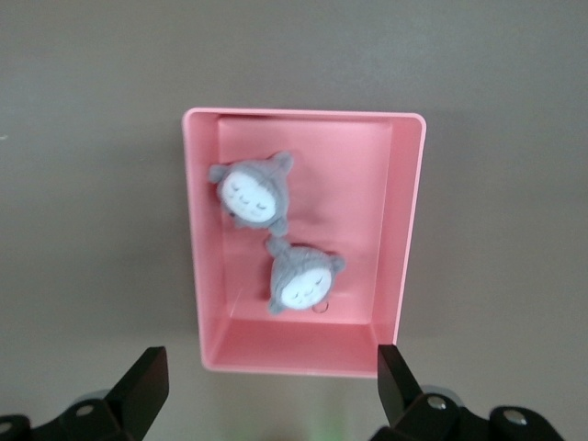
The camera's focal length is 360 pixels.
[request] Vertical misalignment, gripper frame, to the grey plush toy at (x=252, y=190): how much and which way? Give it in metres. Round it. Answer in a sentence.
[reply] Move 0.07m up.
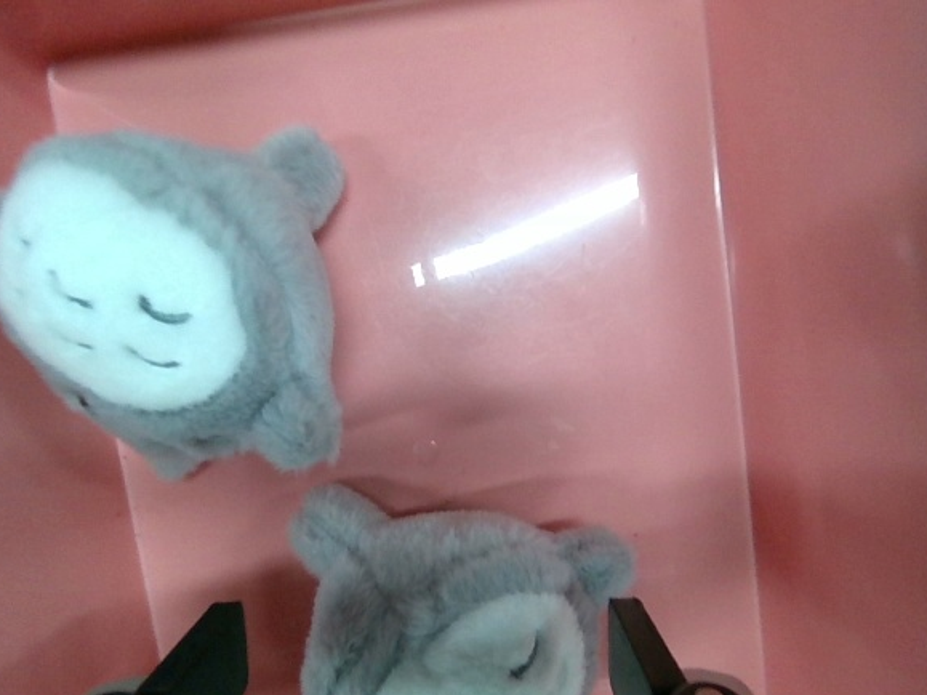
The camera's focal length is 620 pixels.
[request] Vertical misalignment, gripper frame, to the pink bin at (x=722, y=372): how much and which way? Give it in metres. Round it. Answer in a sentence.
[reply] Move 0.06m up.
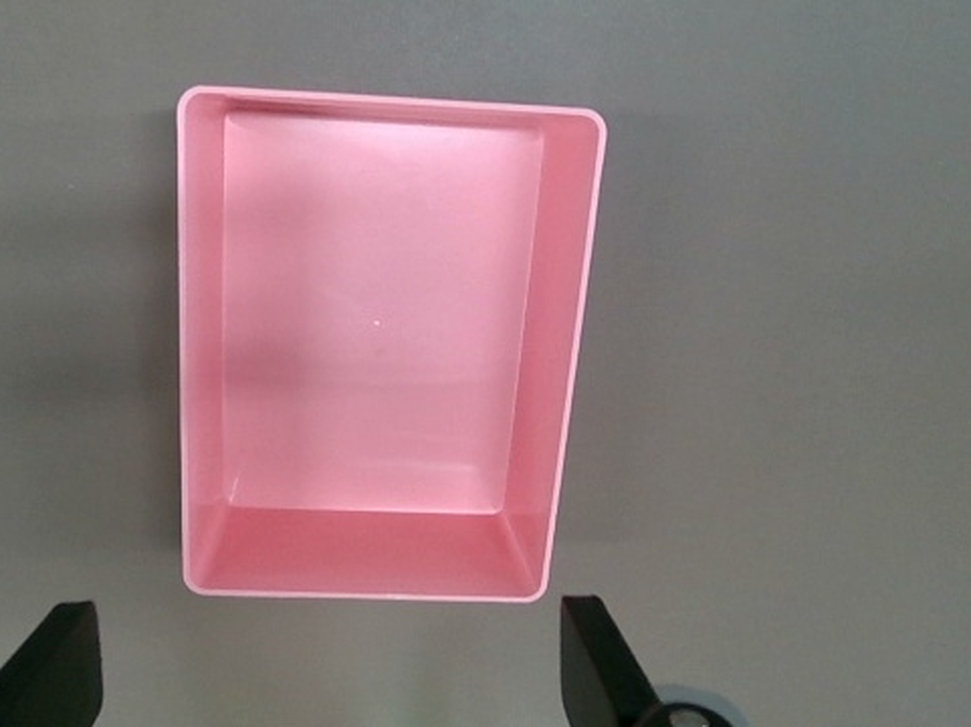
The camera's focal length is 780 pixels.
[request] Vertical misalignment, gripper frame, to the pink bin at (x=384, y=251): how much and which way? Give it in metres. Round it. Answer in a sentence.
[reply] Move 0.07m up.
